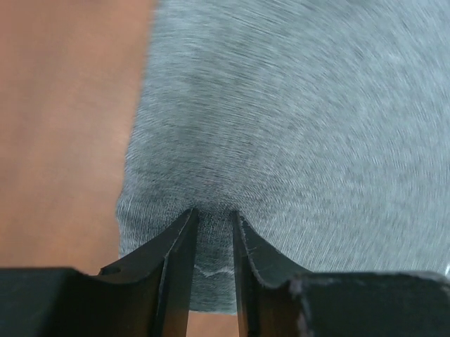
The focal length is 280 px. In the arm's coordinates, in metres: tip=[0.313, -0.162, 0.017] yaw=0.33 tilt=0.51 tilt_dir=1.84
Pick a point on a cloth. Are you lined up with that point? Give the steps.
Cloth: pixel (294, 114)
Going straight down, the gripper lands at: (214, 213)
Offset right in the image ~ 0.040 m
Offset up in the image ~ 0.055 m
Image right, in the arm's axes = (cos(yaw), sin(yaw)) = (cos(0.33), sin(0.33)) = (0.946, 0.324)
Image up, in the arm's axes = (-sin(yaw), cos(yaw)) = (-0.324, 0.946)
Move = offset right * image right + offset up * image up = 0.040 * (0.946, 0.324) + 0.055 * (-0.324, 0.946) = (0.020, 0.065) m
New position = tip + move = (0.313, -0.162) + (0.020, 0.065) = (0.333, -0.097) m
Length of the move = sqrt(0.020**2 + 0.065**2) = 0.068 m
Lined up (within 0.02 m)? 0.068 >= 0.02, so no
